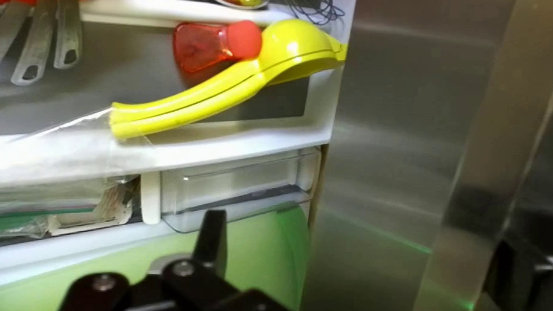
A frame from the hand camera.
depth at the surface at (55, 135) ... 33.0 cm.
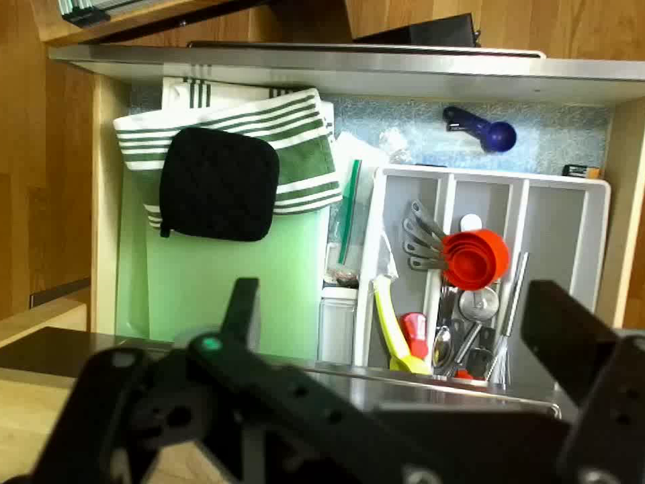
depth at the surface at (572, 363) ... 13.5 cm.
